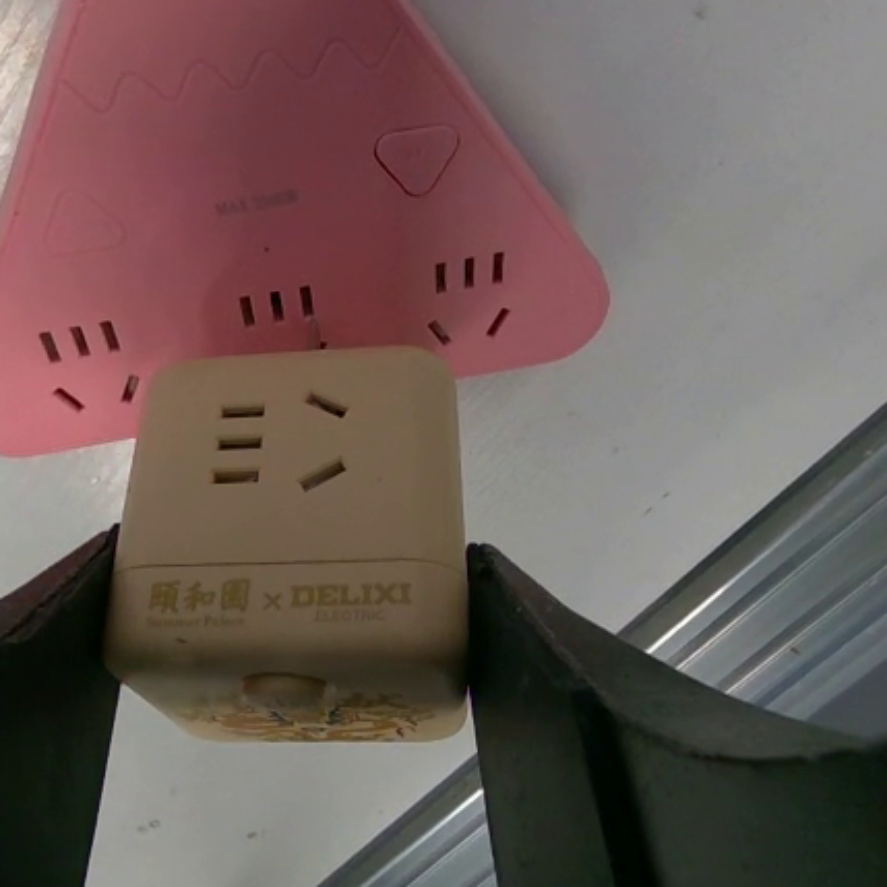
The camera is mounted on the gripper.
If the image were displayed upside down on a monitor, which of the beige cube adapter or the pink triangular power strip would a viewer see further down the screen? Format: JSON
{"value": "the pink triangular power strip"}

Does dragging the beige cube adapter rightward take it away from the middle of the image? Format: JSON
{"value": "no"}

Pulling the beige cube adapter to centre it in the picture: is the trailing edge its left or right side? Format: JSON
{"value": "left"}

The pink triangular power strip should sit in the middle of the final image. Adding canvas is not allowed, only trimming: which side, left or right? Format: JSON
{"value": "right"}

